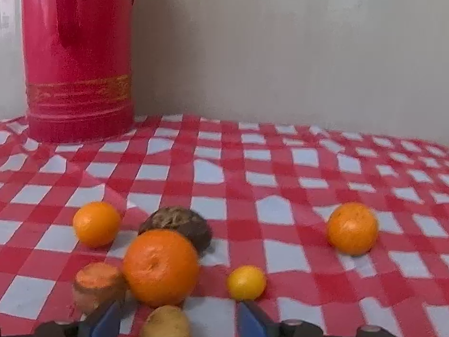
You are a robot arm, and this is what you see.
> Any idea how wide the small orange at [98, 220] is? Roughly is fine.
I'd estimate 32 mm.
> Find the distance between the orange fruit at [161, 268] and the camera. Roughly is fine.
Somewhere near 180 mm.
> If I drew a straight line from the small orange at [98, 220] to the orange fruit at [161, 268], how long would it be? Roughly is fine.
72 mm or so.
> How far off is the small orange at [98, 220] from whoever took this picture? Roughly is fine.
It's roughly 231 mm from the lens.
